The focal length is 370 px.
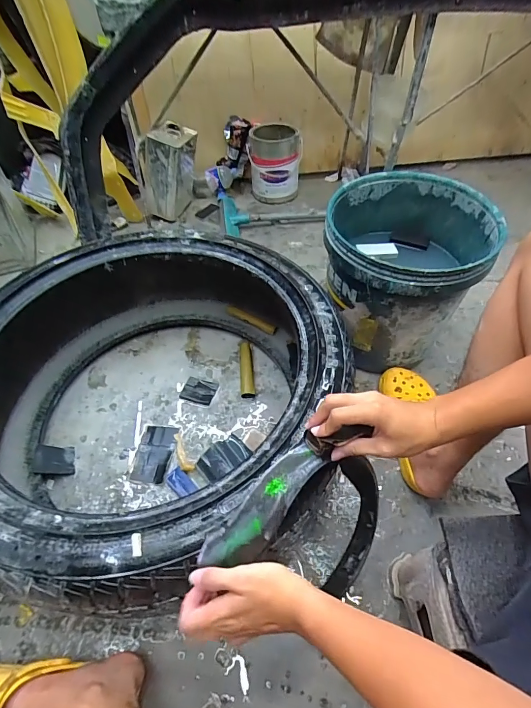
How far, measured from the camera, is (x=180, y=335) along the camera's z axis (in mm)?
931

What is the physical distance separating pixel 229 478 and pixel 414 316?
439 millimetres

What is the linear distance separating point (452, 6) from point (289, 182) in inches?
22.63

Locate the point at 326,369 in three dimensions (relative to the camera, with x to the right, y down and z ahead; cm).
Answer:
(9.1, 2.4, 54.7)

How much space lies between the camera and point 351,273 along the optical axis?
63.8 centimetres

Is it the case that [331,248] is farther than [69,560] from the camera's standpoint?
Yes

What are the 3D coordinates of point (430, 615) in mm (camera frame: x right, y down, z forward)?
(199, 315, 444)

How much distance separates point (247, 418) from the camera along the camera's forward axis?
778mm

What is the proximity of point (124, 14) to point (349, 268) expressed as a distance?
81.1cm

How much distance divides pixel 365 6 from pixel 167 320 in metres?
0.85

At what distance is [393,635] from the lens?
11.37 inches

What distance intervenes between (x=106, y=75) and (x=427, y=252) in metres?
0.84

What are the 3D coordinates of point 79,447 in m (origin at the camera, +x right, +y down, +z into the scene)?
(-0.377, 0.189, 0.749)

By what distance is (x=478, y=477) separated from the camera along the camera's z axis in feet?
2.27

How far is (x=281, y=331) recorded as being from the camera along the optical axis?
0.87 meters

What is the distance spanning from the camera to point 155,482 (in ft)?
2.29

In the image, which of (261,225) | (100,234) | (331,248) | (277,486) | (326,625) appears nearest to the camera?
(326,625)

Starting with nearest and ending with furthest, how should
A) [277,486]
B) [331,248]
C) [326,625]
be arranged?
[326,625] → [277,486] → [331,248]

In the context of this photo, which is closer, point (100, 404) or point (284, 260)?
point (284, 260)

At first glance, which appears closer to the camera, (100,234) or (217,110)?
(100,234)

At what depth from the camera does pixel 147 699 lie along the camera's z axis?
0.51m

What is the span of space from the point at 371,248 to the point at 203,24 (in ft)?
2.12

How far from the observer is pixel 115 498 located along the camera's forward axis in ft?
2.25
